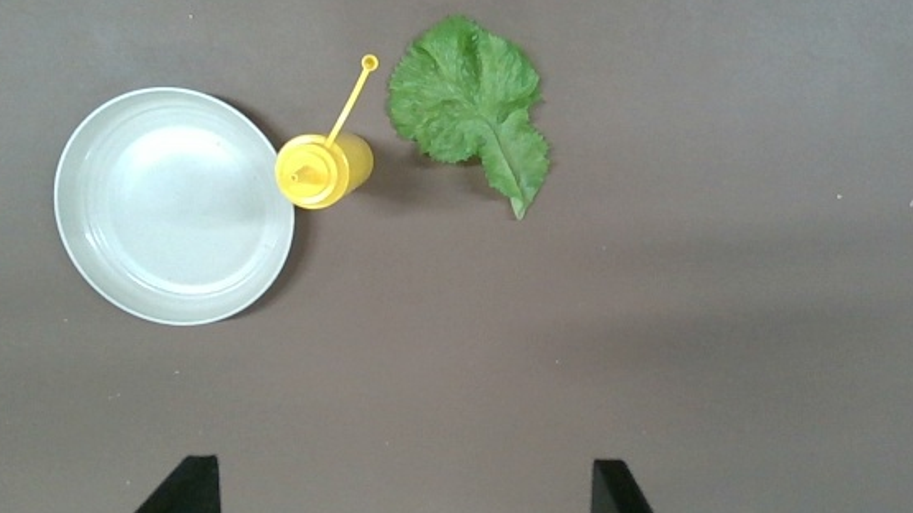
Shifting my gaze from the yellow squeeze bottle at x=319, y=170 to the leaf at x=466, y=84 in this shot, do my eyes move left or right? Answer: right
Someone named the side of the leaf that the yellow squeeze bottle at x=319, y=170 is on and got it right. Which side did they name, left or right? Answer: left
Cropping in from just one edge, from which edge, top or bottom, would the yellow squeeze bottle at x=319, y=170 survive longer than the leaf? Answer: top
